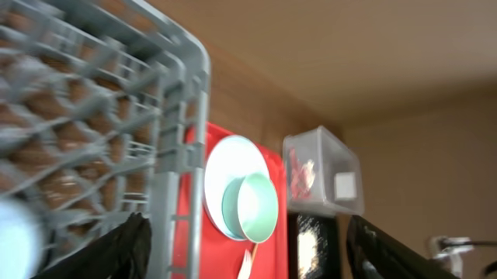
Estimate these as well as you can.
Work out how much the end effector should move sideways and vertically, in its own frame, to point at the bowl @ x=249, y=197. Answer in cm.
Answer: To center the bowl @ x=249, y=197 on the tool axis, the gripper moves 0.1 cm to the right and 23.6 cm down.
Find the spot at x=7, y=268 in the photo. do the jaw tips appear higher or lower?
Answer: In the photo, the jaw tips appear higher than the spot at x=7, y=268.
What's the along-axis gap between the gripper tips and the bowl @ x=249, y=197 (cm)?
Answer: 31.2 cm in the pointing direction.
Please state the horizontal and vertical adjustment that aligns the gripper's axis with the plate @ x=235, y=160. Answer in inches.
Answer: It's 1.0 in to the left and 6.7 in down in the gripper's frame.
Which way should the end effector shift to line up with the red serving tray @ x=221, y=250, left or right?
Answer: Left, that's it.
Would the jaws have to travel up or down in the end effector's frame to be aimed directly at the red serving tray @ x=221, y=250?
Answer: You'd move down.
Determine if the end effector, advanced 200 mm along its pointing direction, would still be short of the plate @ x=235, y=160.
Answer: Yes.
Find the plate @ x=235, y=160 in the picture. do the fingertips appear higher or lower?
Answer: The fingertips are lower in the picture.
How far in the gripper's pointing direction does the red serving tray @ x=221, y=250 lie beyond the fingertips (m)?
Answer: That'd be 0.217 m.
